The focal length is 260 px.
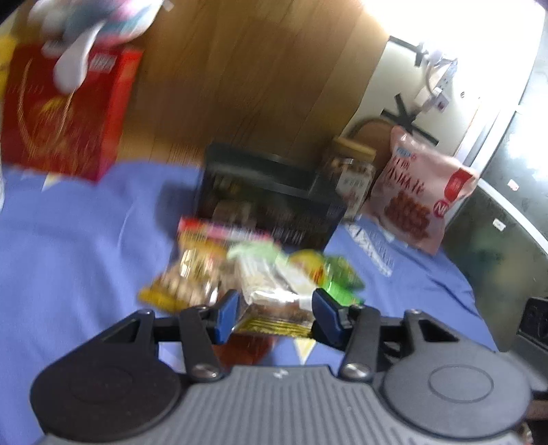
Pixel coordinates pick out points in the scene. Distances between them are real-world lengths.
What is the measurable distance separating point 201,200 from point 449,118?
683mm

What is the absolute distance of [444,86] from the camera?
0.433 m

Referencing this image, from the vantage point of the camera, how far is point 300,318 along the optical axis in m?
0.152

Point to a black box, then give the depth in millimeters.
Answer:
[271, 202], 313 millimeters

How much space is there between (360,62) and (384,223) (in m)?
0.362

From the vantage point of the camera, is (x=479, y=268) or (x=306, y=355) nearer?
(x=306, y=355)

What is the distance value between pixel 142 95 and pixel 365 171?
1.420 ft

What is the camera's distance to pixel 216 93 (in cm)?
38.5

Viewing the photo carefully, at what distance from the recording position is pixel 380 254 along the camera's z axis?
0.447 meters

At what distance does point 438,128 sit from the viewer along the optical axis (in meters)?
0.555

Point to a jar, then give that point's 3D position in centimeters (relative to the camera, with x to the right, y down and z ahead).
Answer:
(353,175), at (13.6, -11.2, 45.5)

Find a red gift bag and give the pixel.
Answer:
(65, 113)

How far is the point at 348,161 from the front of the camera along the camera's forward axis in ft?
1.469

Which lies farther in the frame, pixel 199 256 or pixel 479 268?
pixel 479 268

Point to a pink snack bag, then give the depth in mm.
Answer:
[421, 199], 494 mm

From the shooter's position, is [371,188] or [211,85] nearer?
[211,85]

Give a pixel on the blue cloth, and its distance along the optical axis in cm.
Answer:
[75, 240], 20.3 cm

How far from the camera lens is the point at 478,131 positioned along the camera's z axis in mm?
546

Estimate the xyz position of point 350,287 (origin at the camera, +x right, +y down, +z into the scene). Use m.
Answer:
(0.096, 0.072, 0.335)

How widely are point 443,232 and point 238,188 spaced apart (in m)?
0.496

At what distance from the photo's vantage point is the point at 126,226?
10.01 inches

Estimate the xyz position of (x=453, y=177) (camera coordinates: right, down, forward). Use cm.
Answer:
(39.4, -13.1, 47.2)
